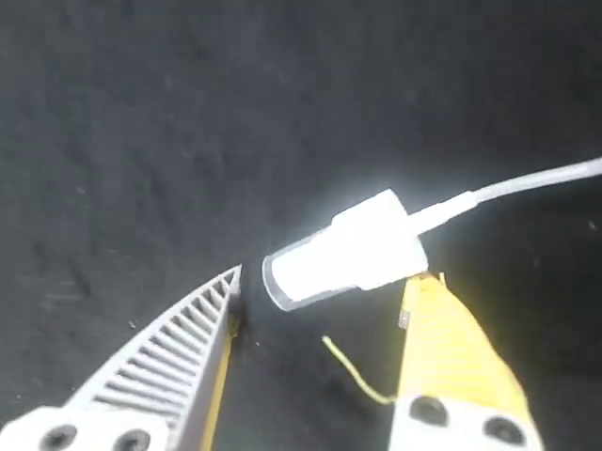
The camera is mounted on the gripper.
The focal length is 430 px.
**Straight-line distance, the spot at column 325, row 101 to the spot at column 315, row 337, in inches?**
approx 3.0 inches

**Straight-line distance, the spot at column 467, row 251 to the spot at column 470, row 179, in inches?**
approx 0.8 inches

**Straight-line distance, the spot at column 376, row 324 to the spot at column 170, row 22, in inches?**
approx 4.4 inches

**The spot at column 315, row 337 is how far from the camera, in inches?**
Maybe 5.6 inches.

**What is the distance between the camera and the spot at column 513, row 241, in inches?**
It's 4.8 inches away.

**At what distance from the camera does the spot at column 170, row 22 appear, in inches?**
It's roughly 5.1 inches from the lens.

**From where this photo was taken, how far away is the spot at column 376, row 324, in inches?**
About 5.3 inches from the camera.

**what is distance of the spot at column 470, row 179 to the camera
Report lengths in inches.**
Approximately 4.7 inches.

